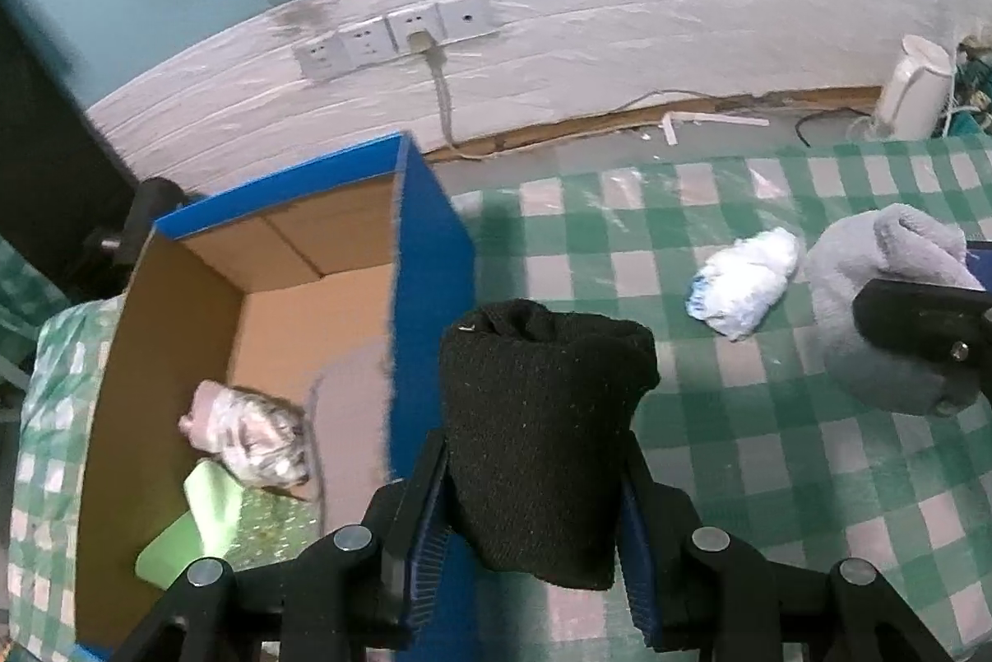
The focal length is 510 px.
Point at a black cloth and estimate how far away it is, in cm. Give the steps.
Position in the image: (541, 390)
Edges: (443, 422), (623, 459)
Apparent span = √((623 - 443)² + (459 - 422)²) = 184 px
Physical span ≈ 3.9 cm
Distance from the camera = focal length · physical span / apparent span = 510 · 3.9 / 184 = 10.8 cm
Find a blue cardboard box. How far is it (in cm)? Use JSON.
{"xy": [263, 282], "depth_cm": 37.1}
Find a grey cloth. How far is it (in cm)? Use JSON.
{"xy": [893, 242], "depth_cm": 10.5}
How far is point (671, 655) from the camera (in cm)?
21.4
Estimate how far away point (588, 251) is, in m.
0.347
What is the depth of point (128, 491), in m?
0.236
